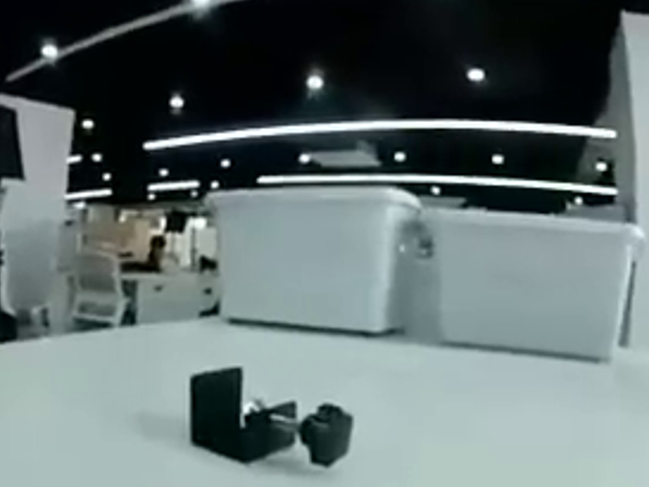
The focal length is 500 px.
- range to the surface at (143,172): 17 ft.
- the surface at (640,72) depth from viewpoint: 8 ft.
- the surface at (479,5) → the surface at (122,176) length: 13 ft.
- depth gap the surface at (91,131) vs the surface at (41,43): 5 ft.
